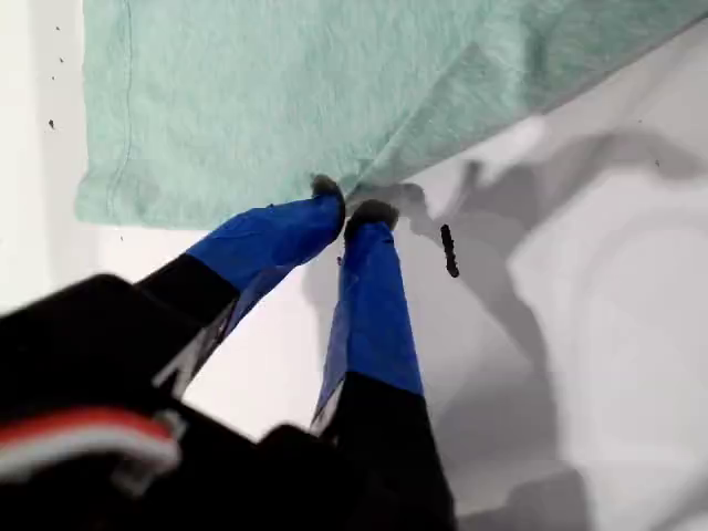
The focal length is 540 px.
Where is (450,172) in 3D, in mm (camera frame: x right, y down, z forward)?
(25, -23, 134)

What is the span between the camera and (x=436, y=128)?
12.9cm

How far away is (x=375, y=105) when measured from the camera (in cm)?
13.9

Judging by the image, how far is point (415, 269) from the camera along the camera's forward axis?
0.472 ft

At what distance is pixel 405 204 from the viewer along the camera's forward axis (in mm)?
141

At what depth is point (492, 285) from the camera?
0.134 meters

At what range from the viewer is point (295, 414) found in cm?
17.8

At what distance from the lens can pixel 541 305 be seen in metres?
0.129

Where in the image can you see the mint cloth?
(332, 89)

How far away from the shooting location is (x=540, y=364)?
131mm
